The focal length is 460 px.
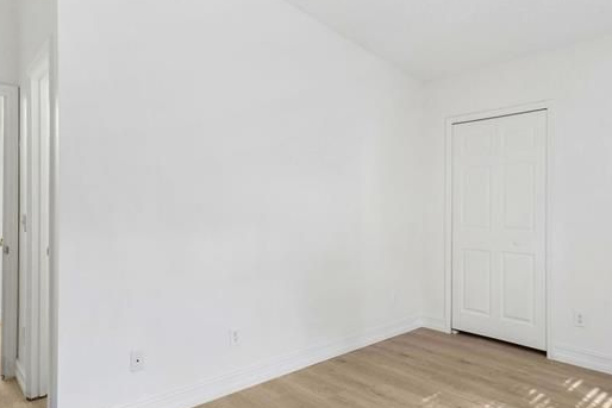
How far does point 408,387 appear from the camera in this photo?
3.12 meters

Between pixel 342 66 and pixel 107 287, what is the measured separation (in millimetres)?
2462

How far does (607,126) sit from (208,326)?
316cm

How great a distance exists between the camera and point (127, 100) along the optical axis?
2.67m

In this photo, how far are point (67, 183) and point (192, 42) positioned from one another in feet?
3.73

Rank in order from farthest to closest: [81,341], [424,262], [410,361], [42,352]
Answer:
[424,262]
[410,361]
[42,352]
[81,341]

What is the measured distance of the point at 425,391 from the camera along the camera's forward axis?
3034 mm

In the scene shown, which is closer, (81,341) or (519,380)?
(81,341)

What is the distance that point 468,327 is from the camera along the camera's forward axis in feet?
13.9

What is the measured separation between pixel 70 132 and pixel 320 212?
184cm

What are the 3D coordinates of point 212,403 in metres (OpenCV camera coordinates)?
(-0.56, 1.25, 2.95)

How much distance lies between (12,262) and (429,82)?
3829mm

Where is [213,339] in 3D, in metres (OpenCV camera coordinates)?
(-0.57, 0.87, 3.04)

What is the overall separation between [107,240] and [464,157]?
3.13 meters

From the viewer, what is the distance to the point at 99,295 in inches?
102

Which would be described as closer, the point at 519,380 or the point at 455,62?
the point at 519,380

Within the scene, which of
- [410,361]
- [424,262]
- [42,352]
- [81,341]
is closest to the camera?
[81,341]

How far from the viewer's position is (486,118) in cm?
404

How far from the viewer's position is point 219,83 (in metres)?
3.07

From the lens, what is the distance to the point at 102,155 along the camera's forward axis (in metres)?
2.59

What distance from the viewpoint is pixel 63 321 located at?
2.48 meters

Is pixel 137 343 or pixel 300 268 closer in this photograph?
pixel 137 343

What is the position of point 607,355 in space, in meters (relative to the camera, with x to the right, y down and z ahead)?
(2.26, 1.12, 3.22)
